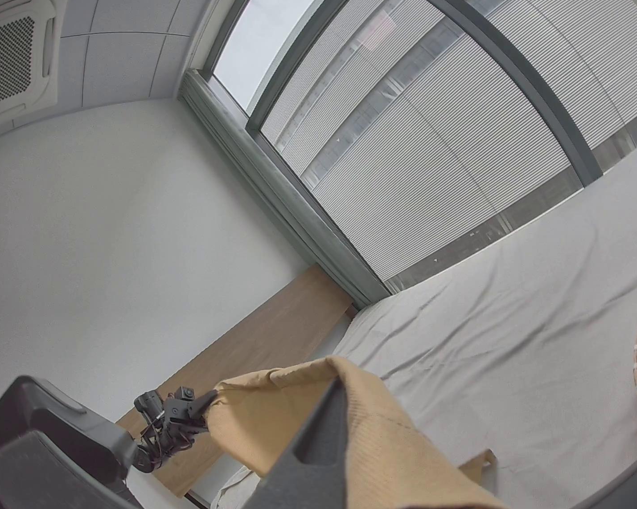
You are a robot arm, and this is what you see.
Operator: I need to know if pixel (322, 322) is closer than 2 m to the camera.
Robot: yep
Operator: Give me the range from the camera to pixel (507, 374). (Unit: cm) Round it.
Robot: 37 cm
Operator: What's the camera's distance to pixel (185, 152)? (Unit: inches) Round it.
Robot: 61 in
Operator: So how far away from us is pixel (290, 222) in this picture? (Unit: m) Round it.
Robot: 1.59 m
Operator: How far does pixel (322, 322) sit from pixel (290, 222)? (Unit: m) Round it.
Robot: 0.70 m
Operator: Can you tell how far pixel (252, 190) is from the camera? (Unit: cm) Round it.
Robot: 169 cm
